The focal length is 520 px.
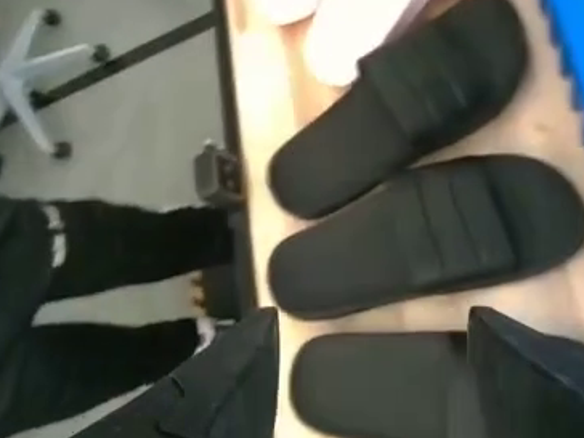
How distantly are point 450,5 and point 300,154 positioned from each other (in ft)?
0.642

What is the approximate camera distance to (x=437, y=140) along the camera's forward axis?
0.430m

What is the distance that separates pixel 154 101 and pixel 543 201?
1626 mm

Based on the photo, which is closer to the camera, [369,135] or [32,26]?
[369,135]

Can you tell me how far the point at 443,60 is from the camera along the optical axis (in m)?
0.419

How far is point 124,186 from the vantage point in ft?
5.869

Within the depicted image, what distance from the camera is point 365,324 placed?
451mm

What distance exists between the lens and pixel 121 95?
1903 mm

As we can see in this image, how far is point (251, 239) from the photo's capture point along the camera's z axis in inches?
20.56

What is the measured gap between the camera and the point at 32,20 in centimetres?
211.2

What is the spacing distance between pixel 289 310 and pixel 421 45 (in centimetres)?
25.1

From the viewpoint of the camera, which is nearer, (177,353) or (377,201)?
(377,201)

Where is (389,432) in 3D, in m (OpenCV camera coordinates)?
(0.076, 0.167, 0.398)

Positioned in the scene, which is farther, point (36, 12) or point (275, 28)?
point (36, 12)

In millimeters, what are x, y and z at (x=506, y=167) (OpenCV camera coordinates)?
(165, -39, 389)

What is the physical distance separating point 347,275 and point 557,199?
176 millimetres

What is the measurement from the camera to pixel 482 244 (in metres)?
0.368

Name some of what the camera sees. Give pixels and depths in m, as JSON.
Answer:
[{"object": "chair", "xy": [5, 76], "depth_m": 1.987}]
